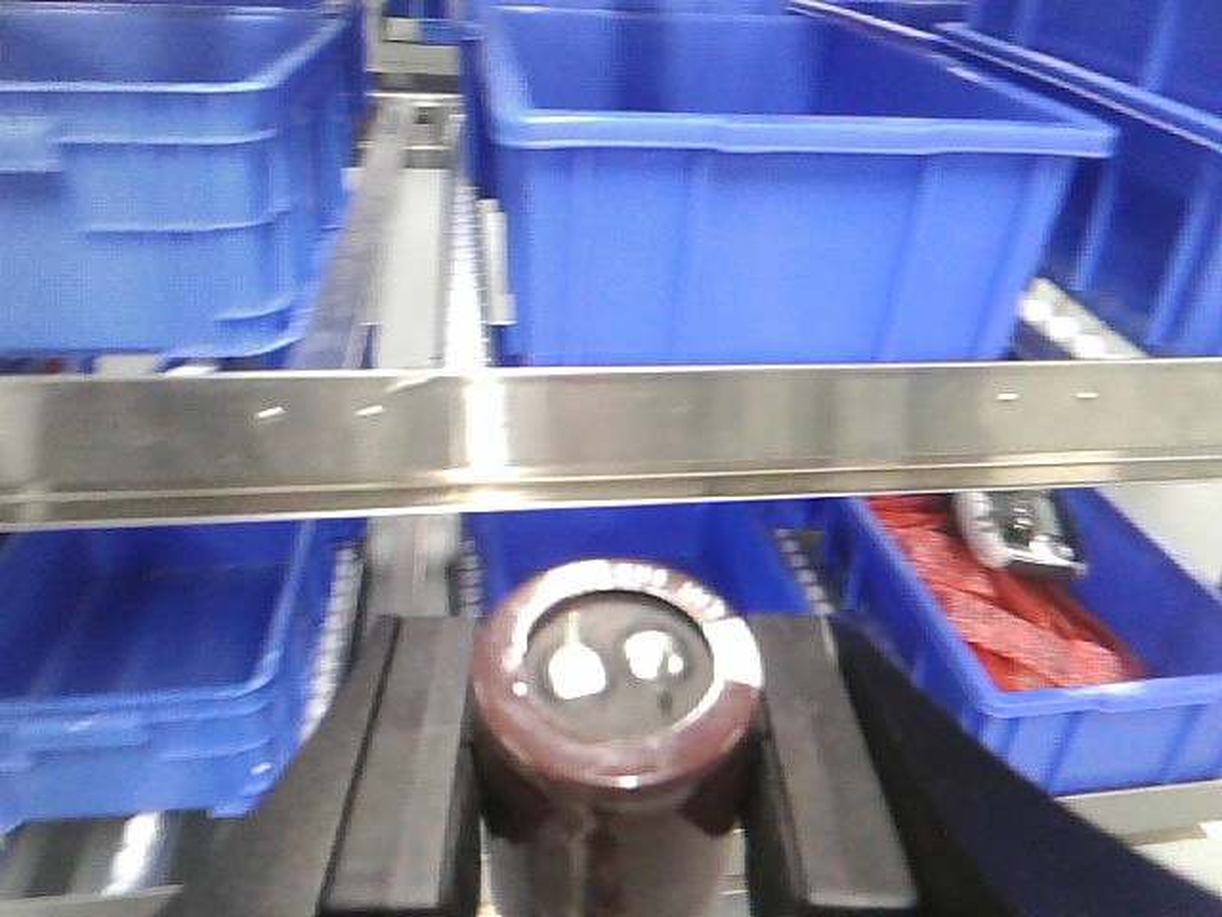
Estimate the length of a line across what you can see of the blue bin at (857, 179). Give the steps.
True size ≈ 34.7 cm
Opposite edges: (497, 183), (1071, 177)
Apparent size = √((1071 - 497)² + (183 - 177)²) = 574 px
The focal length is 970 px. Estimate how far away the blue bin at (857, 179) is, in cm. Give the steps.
Distance = focal length · true size / apparent size = 970 · 34.7 / 574 = 58.6 cm
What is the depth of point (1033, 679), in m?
1.03
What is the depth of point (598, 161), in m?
0.53
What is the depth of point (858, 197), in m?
0.57
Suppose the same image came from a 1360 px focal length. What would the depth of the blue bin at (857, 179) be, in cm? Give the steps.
Distance = focal length · true size / apparent size = 1360 · 34.7 / 574 = 82.2 cm
